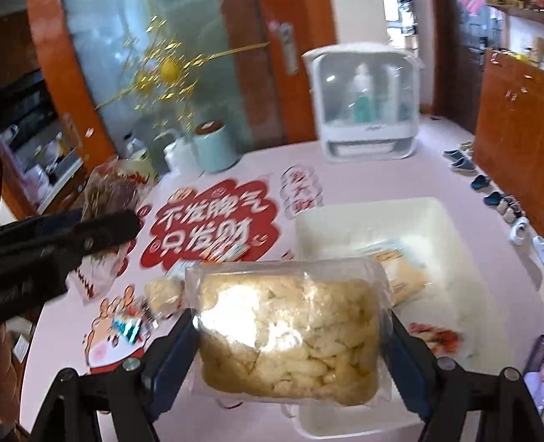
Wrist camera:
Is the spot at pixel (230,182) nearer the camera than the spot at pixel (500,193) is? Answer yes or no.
yes
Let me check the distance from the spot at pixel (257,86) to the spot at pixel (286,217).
44.0 centimeters
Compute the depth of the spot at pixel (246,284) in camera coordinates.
10.1 centimeters
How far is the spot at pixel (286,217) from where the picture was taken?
52.3 centimeters
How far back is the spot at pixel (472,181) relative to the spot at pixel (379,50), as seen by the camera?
108.4 centimeters
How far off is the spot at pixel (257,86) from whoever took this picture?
69.1 centimeters
